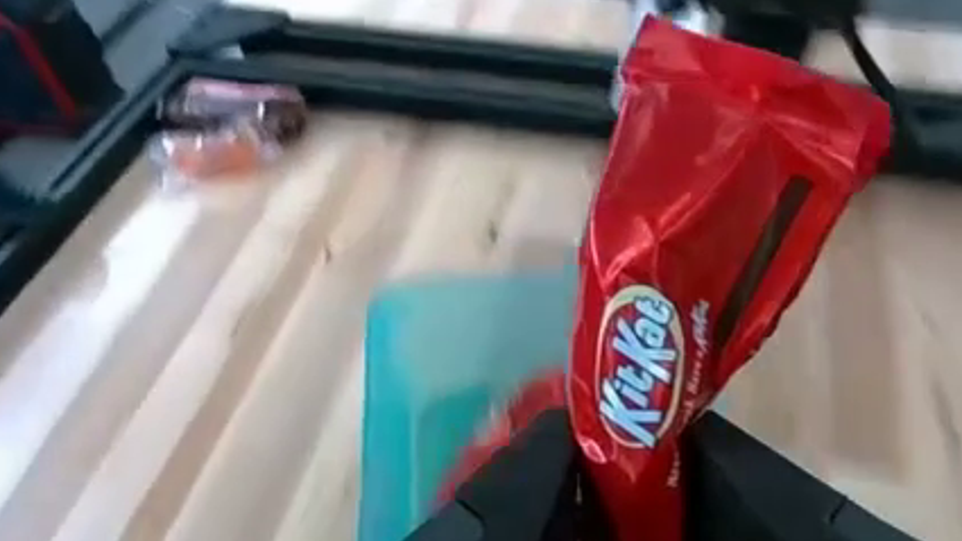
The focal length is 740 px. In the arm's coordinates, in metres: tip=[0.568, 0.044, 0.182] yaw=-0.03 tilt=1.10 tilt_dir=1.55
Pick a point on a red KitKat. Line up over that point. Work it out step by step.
Red KitKat: at (711, 290)
Going straight down, the gripper lands at: (636, 444)
Offset right in the picture ~ 0.007 m
Offset up in the picture ~ -0.001 m
Picture right, in the arm's axes = (cos(yaw), sin(yaw)) = (cos(-0.03), sin(-0.03)) = (1.000, -0.030)
Picture up, in the arm's axes = (-sin(yaw), cos(yaw)) = (0.030, 1.000)
Move = offset right * picture right + offset up * picture up = 0.007 * (1.000, -0.030) + (-0.001) * (0.030, 1.000) = (0.007, -0.001) m
Target = tip + move = (0.568, 0.044) + (0.007, -0.001) = (0.575, 0.043) m
Length of the move = sqrt(0.007**2 + (-0.001)**2) = 0.007 m
Lined up before the move (within 0.02 m)? 0.007 < 0.02, so yes
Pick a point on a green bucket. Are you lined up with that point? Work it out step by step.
Green bucket: at (456, 392)
Going straight down, the gripper lands at: (636, 444)
Offset right in the picture ~ -0.064 m
Offset up in the picture ~ 0.145 m
Picture right, in the arm's axes = (cos(yaw), sin(yaw)) = (cos(-0.03), sin(-0.03)) = (1.000, -0.030)
Picture up, in the arm's axes = (-sin(yaw), cos(yaw)) = (0.030, 1.000)
Move = offset right * picture right + offset up * picture up = -0.064 * (1.000, -0.030) + 0.145 * (0.030, 1.000) = (-0.060, 0.147) m
Target = tip + move = (0.568, 0.044) + (-0.060, 0.147) = (0.508, 0.191) m
Length of the move = sqrt((-0.060)**2 + 0.147**2) = 0.159 m
Lined up (within 0.02 m)? 0.159 >= 0.02, so no
